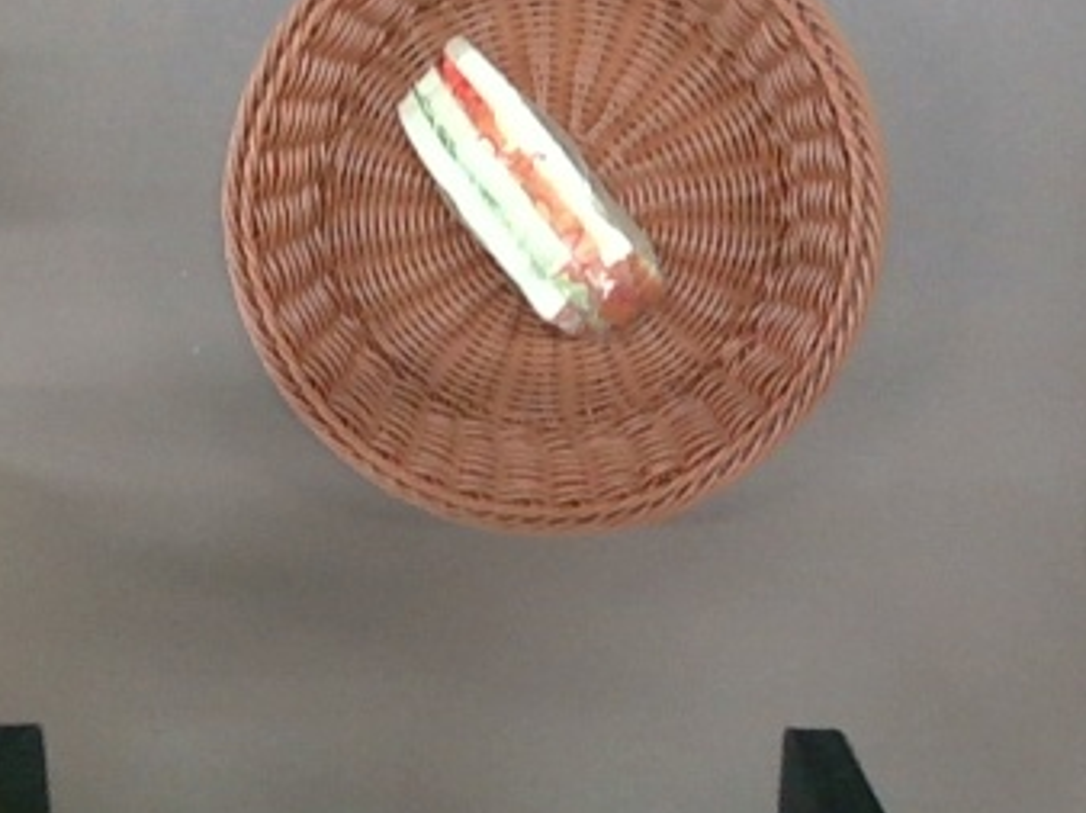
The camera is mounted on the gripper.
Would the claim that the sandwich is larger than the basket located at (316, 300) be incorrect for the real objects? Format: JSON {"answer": "yes"}
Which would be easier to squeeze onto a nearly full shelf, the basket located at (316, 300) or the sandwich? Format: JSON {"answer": "the sandwich"}
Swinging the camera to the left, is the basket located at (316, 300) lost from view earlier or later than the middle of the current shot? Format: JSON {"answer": "later"}
